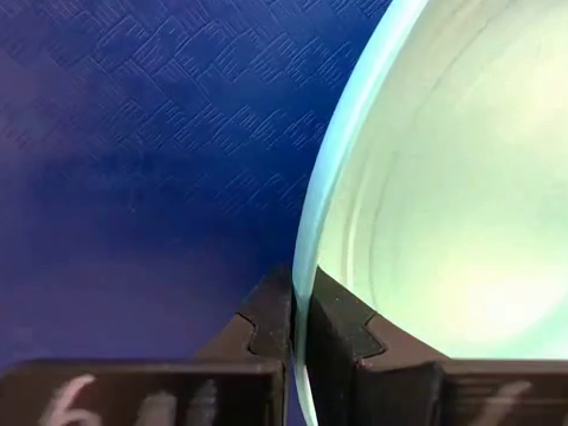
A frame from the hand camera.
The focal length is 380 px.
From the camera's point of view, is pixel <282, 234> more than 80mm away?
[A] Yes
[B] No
[A]
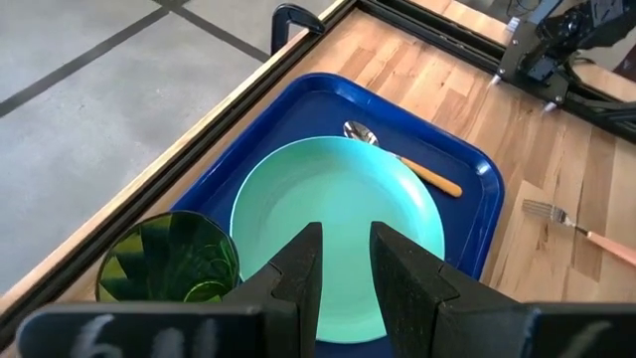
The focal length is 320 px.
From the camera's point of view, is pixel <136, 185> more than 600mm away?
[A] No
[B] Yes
[A]
